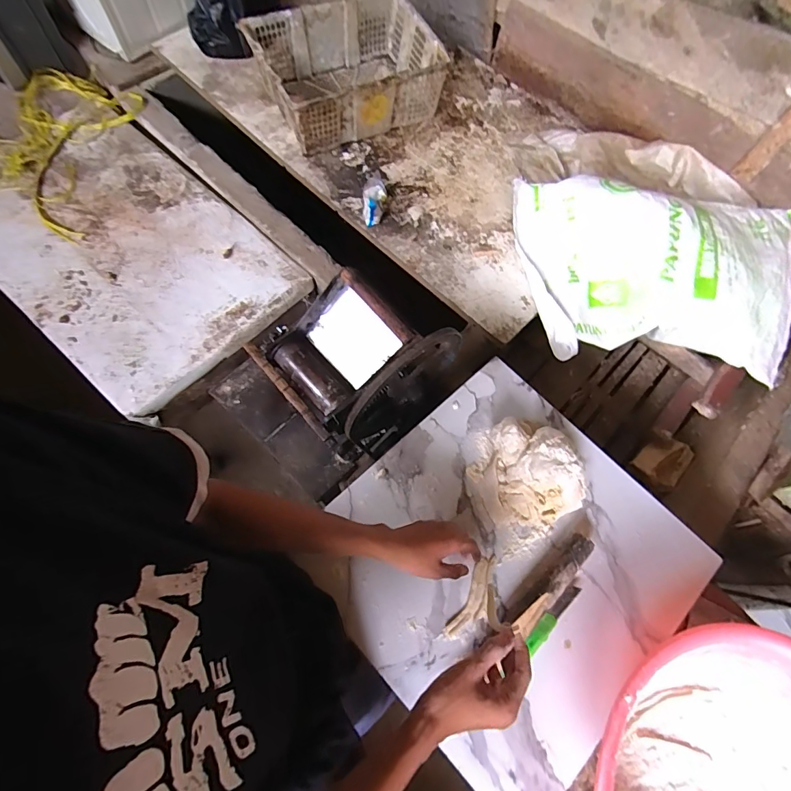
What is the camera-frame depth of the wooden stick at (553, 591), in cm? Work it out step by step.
Edges: (591, 539), (512, 628)
Real size parallel to the image plane ≈ 17.4 cm
Apparent size = √((591 - 512)² + (628 - 539)²) = 119 px
Focal length ≈ 430 px
Distance = focal length × real size / apparent size = 430 × 17.4 / 119 = 62.9 cm
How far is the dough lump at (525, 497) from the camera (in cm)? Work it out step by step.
Edges: (495, 423), (547, 535)
Real size parallel to the image plane ≈ 19.3 cm
Apparent size = √((547 - 495)² + (535 - 423)²) = 123 px
Distance = focal length × real size / apparent size = 430 × 19.3 / 123 = 67.5 cm
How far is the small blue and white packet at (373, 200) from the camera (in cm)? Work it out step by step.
Edges: (373, 178), (374, 226)
Real size parallel to the image plane ≈ 12.5 cm
Apparent size = √((374 - 373)² + (226 - 178)²) = 48 px
Distance = focal length × real size / apparent size = 430 × 12.5 / 48 = 112.0 cm
